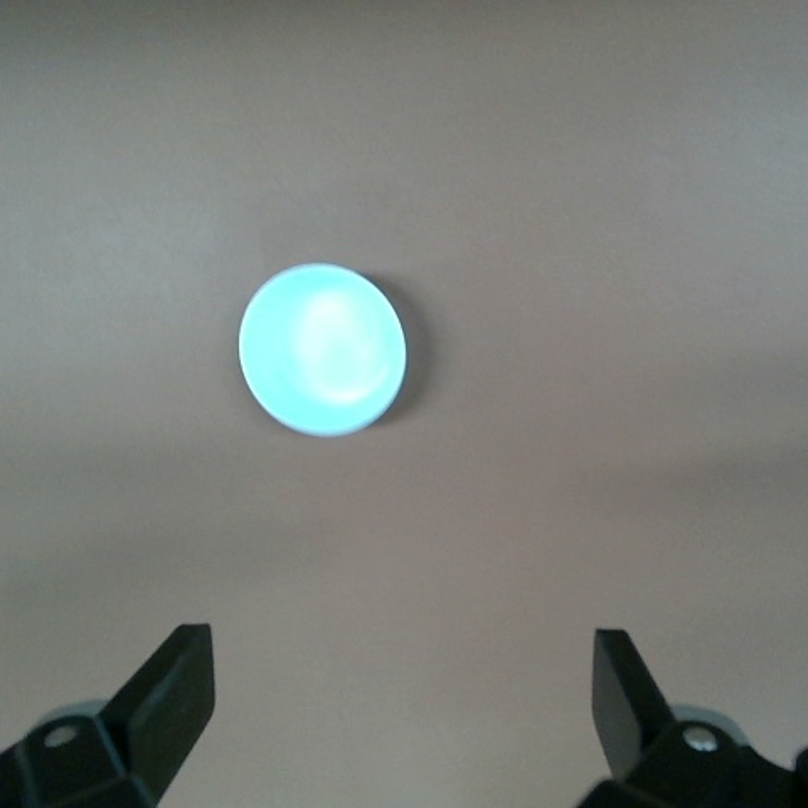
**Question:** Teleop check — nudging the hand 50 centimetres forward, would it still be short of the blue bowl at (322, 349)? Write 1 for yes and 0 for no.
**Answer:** 0

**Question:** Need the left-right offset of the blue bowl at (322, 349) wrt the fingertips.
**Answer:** 8.5 centimetres to the left

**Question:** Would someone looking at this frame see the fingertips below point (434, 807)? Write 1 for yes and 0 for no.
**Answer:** 0

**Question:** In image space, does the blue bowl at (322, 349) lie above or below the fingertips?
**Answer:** above

